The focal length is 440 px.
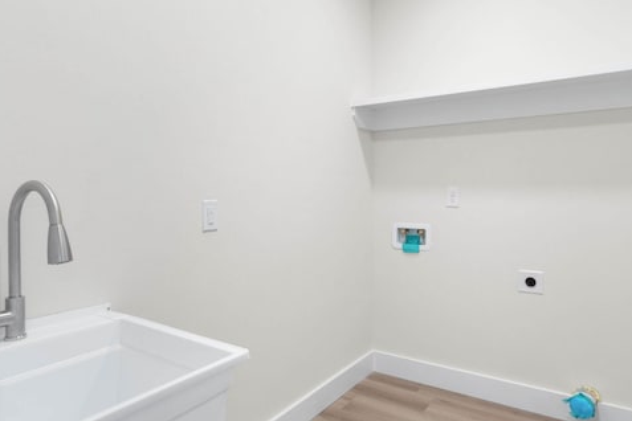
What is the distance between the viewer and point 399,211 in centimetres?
276

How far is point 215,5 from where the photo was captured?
1655mm

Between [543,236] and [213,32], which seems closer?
[213,32]

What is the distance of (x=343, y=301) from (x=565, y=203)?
4.16ft

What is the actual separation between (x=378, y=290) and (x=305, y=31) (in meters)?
1.65

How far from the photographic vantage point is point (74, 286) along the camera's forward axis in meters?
1.21

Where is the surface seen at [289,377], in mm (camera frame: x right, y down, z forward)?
(-132, 806, 2125)

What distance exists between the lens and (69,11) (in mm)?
1185

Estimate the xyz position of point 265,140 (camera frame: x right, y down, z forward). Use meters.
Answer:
(-0.23, -0.32, 1.95)

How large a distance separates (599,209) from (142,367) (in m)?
2.17

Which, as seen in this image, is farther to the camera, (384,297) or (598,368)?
(384,297)

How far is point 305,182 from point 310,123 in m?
0.31

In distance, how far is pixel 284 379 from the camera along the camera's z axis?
2.09m

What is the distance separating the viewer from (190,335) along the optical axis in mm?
1092

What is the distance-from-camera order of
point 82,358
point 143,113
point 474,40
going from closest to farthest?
point 82,358 < point 143,113 < point 474,40

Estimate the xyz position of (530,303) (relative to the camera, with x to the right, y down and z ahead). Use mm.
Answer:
(1126, 489, 2387)

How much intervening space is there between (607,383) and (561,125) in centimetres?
128

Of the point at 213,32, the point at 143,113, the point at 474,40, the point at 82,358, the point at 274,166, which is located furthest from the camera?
the point at 474,40

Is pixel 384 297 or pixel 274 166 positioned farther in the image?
pixel 384 297

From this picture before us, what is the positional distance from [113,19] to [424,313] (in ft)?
7.39

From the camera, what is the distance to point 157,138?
4.74 ft

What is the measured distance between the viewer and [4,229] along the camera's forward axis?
1061 millimetres

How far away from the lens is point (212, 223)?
1672 mm
